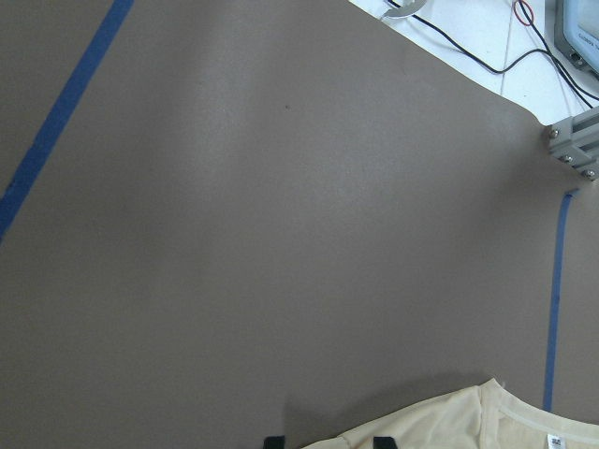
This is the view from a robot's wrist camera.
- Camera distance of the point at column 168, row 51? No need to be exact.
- 28 centimeters
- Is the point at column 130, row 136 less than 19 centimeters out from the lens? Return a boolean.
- false
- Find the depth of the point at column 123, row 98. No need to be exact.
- 26 centimeters
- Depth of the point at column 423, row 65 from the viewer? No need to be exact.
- 37 centimeters
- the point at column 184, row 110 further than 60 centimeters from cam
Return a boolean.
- false
